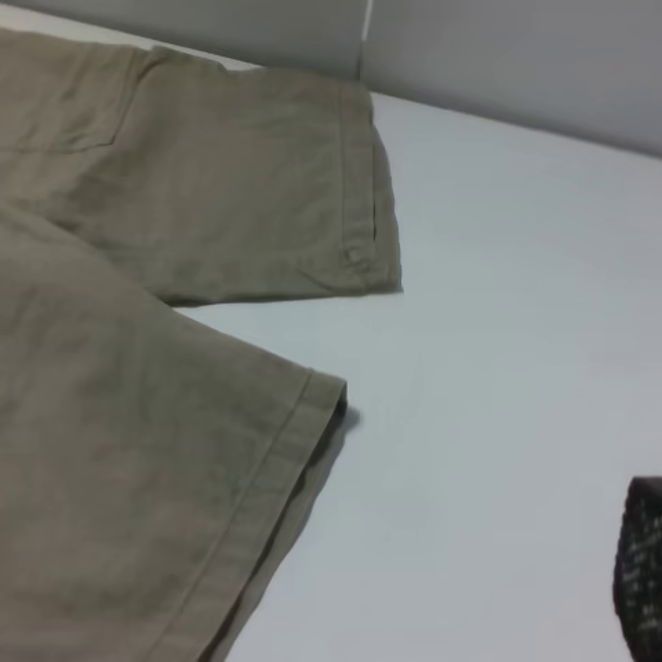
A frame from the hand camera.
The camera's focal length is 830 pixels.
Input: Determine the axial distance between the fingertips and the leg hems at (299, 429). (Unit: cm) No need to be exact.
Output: 28 cm
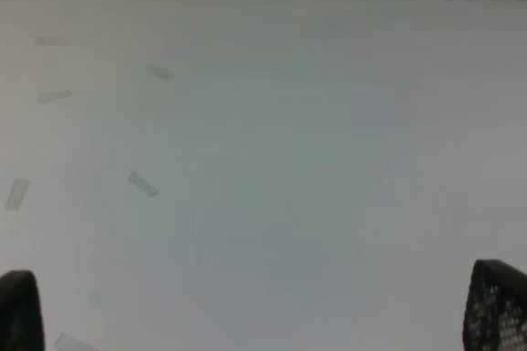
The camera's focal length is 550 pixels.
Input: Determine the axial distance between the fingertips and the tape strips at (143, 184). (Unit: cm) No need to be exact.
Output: 32 cm
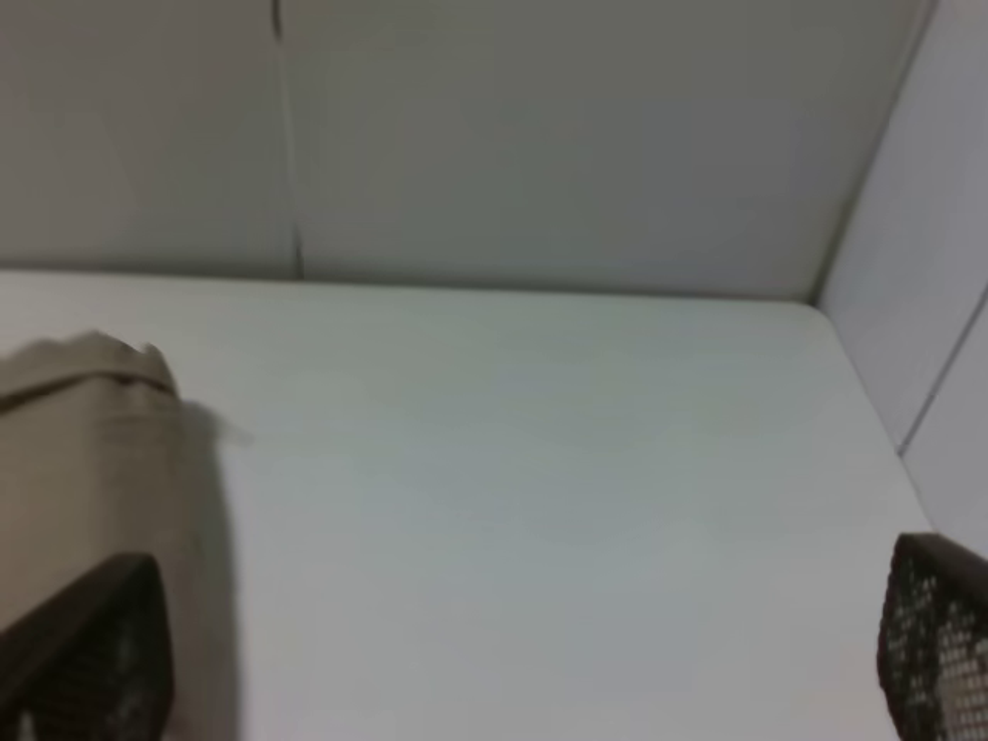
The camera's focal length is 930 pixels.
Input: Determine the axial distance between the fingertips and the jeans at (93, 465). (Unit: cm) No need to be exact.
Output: 33 cm
